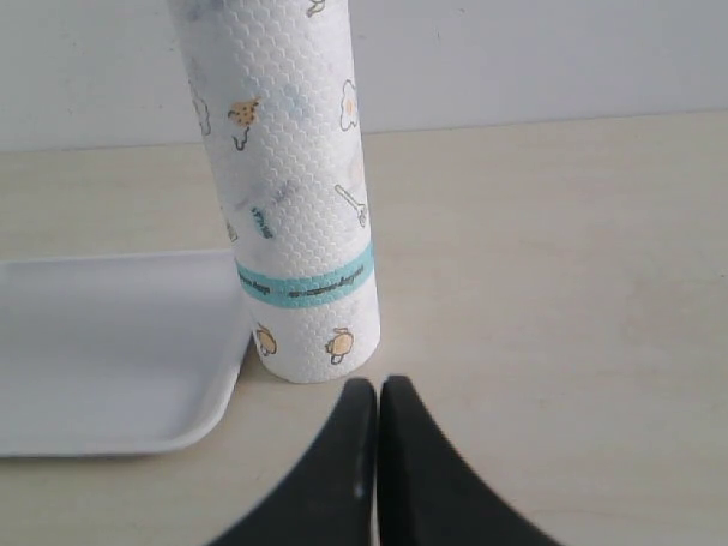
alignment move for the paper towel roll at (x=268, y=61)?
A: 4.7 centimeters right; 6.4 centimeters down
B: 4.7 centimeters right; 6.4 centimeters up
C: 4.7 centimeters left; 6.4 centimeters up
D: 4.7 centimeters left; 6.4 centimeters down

C

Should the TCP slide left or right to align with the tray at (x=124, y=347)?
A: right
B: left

B

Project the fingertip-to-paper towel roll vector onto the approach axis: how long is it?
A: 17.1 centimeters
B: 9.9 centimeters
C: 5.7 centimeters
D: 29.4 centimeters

A

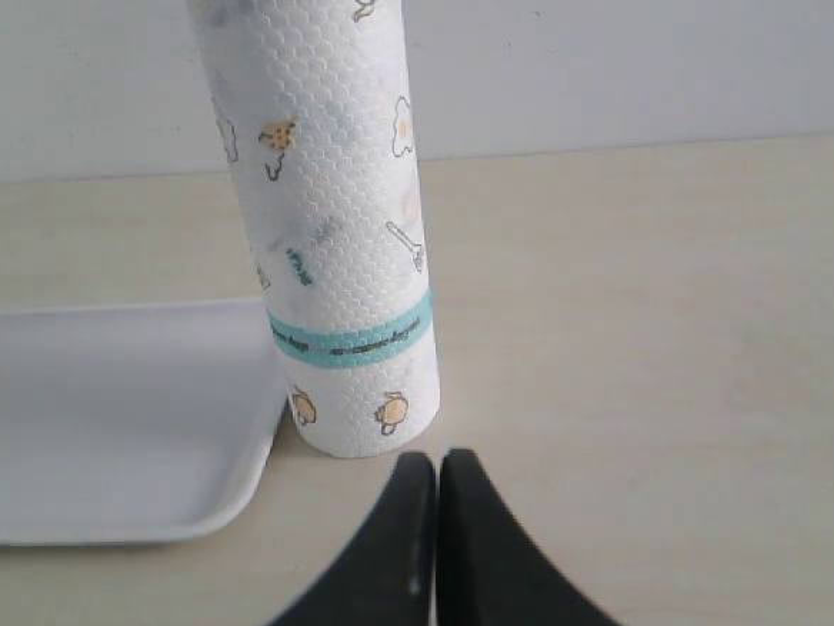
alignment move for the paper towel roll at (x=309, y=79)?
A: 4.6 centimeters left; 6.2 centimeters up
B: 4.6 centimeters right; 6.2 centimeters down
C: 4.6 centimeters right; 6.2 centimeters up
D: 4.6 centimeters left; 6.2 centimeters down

A

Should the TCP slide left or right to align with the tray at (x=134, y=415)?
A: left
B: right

A

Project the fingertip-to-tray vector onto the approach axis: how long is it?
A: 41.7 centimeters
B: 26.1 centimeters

B

